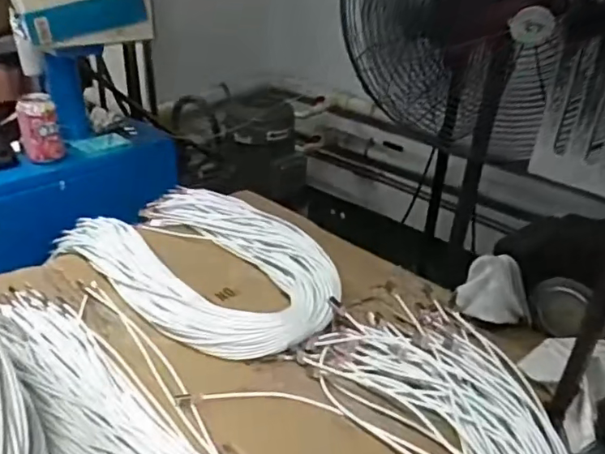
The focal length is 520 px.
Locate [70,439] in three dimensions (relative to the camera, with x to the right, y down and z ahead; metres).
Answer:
(-0.203, 0.187, 0.460)

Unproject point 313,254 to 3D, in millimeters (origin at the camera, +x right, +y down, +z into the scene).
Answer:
(15, 37, 719)

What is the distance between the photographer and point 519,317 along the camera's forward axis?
63.6 cm

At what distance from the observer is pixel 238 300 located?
683 millimetres

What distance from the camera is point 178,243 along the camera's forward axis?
0.801m

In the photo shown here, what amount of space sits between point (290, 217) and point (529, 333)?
421mm

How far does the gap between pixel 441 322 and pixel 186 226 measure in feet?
1.346

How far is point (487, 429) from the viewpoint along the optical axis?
0.458 m

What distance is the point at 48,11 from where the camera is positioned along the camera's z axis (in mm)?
815

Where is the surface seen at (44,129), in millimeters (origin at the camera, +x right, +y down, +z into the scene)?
(-452, -171, 918)

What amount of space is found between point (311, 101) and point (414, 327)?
169.1 centimetres

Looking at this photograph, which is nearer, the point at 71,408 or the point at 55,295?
the point at 71,408

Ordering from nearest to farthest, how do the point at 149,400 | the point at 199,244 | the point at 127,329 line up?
the point at 149,400, the point at 127,329, the point at 199,244

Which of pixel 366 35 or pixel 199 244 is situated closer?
pixel 199 244

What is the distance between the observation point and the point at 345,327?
25.57 inches

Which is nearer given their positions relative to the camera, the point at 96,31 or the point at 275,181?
the point at 96,31

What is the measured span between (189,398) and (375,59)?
1.528 m

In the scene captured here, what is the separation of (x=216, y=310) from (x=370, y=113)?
77.50 inches

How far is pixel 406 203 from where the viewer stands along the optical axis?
2.407 m

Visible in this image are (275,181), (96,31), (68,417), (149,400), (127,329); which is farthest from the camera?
(275,181)

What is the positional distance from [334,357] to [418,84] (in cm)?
133.2

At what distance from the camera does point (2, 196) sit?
0.897 meters

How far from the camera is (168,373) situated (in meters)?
0.563
